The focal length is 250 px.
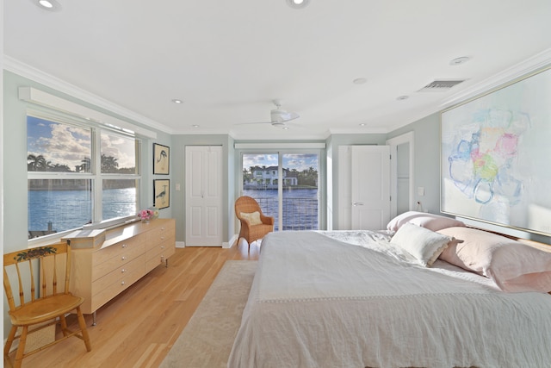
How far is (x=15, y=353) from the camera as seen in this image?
200 centimetres

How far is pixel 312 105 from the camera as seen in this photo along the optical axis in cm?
335

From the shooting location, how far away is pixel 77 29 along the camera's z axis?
174 cm

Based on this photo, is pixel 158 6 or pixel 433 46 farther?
pixel 433 46

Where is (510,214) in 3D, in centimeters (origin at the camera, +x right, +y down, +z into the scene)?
(209, 27, 221)

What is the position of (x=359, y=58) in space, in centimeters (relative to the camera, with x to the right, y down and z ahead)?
(72, -107, 212)

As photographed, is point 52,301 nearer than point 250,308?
No

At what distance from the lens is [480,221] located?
2531 mm

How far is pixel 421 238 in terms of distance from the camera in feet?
7.72

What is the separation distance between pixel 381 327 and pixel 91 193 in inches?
136

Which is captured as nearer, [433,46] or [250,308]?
[250,308]

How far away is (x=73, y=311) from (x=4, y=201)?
1.12 m

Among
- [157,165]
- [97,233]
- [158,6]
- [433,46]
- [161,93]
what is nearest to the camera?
[158,6]

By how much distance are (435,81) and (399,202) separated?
2.30 metres

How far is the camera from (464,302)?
1.63m

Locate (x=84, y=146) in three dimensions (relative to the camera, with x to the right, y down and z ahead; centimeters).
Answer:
(-231, -46, 301)

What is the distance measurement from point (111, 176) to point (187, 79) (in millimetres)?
1881

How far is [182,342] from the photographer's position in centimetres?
214

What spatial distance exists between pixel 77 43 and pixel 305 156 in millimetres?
4336

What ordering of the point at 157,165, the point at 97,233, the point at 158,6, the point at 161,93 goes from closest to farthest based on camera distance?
the point at 158,6
the point at 97,233
the point at 161,93
the point at 157,165

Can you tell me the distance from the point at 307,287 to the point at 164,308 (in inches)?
71.2

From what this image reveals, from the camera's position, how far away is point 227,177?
16.0 feet

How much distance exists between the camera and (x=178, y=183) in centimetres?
491
